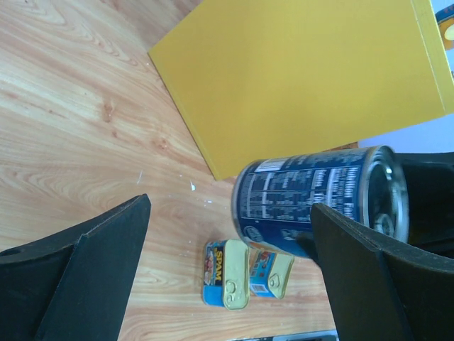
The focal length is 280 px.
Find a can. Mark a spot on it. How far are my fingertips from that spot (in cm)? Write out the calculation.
Where the fingertips would meet: pixel (229, 207), depth ≈ 14.9 cm
Can: pixel (360, 181), depth ≈ 15.9 cm
Forward = object depth − fingertip depth = 15.9 − 14.9 = 1.0 cm
Right of the fingertips ≈ 7.5 cm
Down from the fingertips ≈ -1.4 cm
Straight-line distance = √(forward² + right² + down²) = √(1.0² + 7.5² + (-1.4)²) = 7.7 cm
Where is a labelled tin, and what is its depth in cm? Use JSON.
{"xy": [270, 269], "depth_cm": 47.6}
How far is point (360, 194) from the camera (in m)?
0.157
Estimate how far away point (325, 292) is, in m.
0.692
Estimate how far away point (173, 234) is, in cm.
40.4
